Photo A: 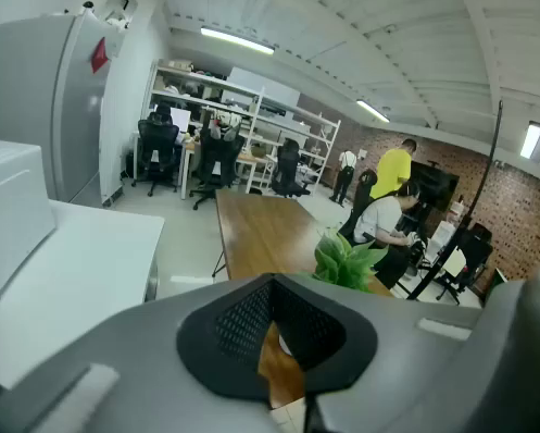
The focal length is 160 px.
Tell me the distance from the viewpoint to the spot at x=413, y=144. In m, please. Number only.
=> 1.67
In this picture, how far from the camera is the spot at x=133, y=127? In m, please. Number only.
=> 1.85
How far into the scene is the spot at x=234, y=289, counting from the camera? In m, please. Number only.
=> 0.09
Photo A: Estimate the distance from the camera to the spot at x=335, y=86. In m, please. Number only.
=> 3.06
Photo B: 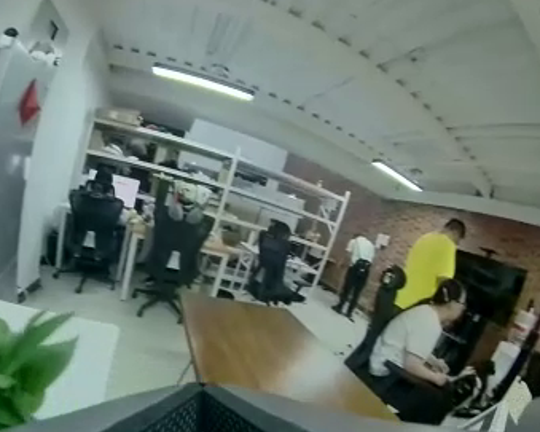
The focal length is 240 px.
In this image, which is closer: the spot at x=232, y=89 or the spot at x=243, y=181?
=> spot at x=232, y=89
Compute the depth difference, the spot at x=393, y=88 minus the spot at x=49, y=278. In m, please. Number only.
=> 0.98
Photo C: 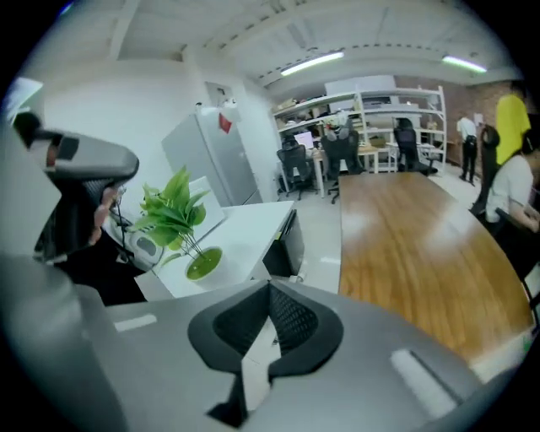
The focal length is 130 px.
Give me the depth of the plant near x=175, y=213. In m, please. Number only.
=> 0.23
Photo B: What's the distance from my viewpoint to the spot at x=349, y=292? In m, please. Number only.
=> 4.16
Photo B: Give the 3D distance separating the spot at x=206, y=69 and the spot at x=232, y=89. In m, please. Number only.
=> 0.87
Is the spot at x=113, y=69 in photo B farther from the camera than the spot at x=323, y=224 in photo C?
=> Yes
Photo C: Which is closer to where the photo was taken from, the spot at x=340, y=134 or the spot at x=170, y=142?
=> spot at x=170, y=142
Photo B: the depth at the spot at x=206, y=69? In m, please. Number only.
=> 3.08
